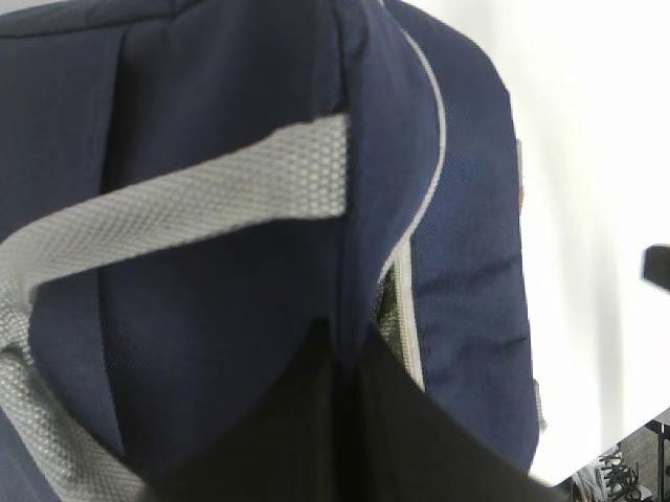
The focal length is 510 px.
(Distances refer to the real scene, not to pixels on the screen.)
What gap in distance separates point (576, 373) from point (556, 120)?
0.262 m

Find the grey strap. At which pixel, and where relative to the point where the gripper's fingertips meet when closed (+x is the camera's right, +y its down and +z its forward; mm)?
[210, 199], offset (-29, -39, -11)

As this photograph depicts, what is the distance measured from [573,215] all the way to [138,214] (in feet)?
1.631

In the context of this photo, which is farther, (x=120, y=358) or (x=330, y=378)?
(x=120, y=358)

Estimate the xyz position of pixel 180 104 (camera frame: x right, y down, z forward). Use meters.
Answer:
(-0.038, -0.032, 0.128)

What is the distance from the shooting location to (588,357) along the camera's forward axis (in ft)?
1.812

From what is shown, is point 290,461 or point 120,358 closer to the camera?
point 290,461

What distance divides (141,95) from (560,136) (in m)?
0.462

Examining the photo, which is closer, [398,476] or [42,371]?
[398,476]

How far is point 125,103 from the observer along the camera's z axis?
0.134m

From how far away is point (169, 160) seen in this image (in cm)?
12.7

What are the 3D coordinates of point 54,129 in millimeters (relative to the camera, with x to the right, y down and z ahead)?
(-74, -28, 137)

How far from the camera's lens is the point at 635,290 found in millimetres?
593

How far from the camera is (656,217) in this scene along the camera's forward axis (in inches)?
23.93

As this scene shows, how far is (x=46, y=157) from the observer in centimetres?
13.8

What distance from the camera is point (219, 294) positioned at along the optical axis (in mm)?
127

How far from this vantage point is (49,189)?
0.137m

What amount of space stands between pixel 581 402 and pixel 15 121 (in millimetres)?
577
